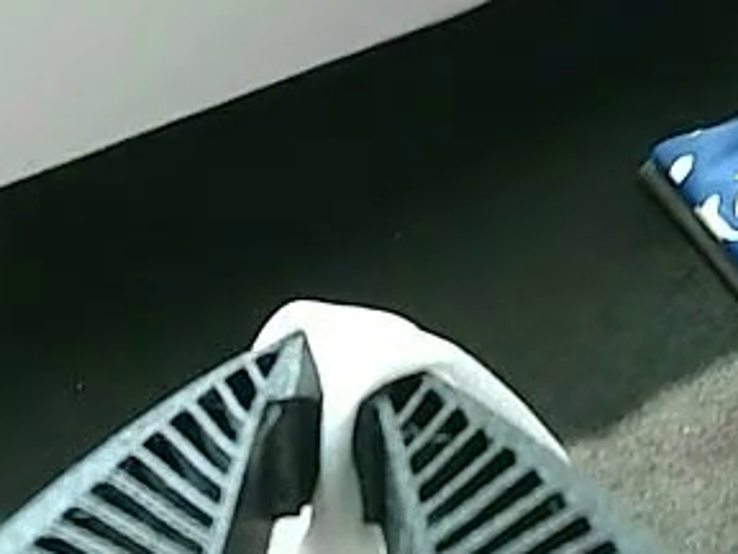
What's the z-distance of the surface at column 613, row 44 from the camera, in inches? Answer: The surface at column 613, row 44 sits about 23.3 inches away.
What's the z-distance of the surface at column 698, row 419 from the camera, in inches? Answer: The surface at column 698, row 419 sits about 17.0 inches away.
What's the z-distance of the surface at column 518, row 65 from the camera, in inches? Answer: The surface at column 518, row 65 sits about 23.1 inches away.
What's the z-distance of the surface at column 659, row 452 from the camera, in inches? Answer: The surface at column 659, row 452 sits about 16.7 inches away.
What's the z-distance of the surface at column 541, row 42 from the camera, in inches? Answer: The surface at column 541, row 42 sits about 23.6 inches away.
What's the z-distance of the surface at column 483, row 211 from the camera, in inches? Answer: The surface at column 483, row 211 sits about 20.4 inches away.
